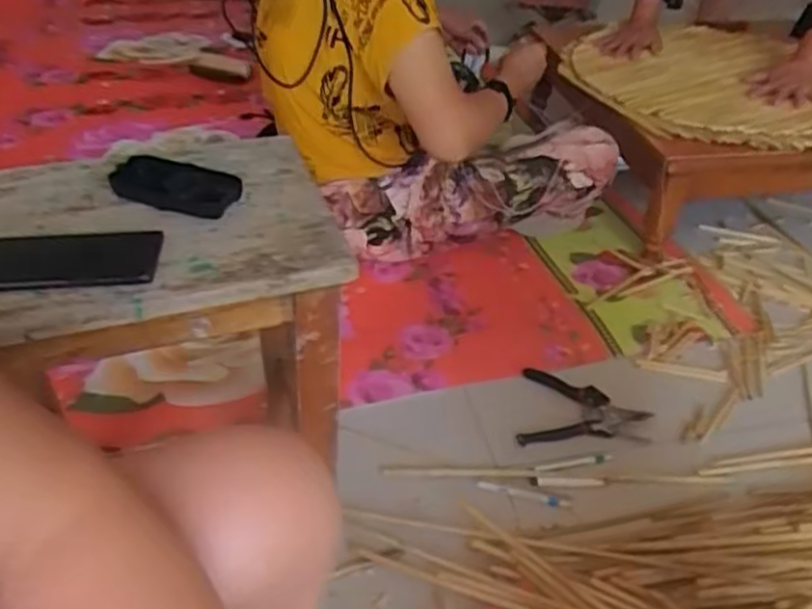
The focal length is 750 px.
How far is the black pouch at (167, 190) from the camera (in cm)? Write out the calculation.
Opposite edges: (109, 173), (238, 200)
True size across the view ≈ 11.5 cm
Apparent size = √((238 - 109)² + (200 - 173)²) = 132 px
Depth = focal length · true size / apparent size = 750 · 11.5 / 132 = 65.3 cm
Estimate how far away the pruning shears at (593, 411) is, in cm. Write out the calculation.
Opposite edges: (515, 439), (652, 413)
True size across the view ≈ 20.0 cm
Apparent size = √((652 - 515)² + (439 - 413)²) = 139 px
Depth = focal length · true size / apparent size = 750 · 20.0 / 139 = 107.9 cm
